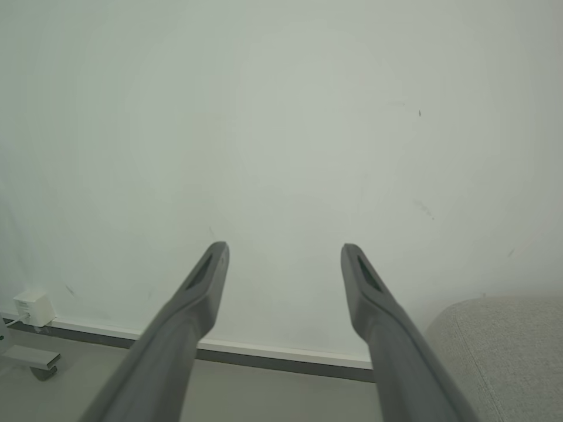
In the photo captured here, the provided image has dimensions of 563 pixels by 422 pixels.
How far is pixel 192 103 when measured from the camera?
532 mm

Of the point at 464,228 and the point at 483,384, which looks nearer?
the point at 483,384

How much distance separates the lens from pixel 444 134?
0.466 metres

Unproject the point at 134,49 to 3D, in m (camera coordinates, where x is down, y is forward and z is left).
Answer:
(-0.295, 0.522, 0.270)

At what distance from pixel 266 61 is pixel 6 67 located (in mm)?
570

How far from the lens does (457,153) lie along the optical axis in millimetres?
471

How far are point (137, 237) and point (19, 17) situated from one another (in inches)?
19.71

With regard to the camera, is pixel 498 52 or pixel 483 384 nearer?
pixel 483 384

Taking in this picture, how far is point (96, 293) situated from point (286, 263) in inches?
20.68

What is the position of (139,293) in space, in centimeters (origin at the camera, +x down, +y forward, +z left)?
(20.5, 71.9, 35.1)

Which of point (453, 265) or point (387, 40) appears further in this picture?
point (453, 265)

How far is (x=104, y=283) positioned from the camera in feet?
2.406

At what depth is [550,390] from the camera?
0.846ft

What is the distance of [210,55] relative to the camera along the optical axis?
49.8 centimetres

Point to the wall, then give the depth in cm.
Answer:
(284, 247), 59.3 cm

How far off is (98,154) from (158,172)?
0.458 feet

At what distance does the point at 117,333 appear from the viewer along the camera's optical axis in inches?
30.56

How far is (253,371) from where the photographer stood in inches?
27.35
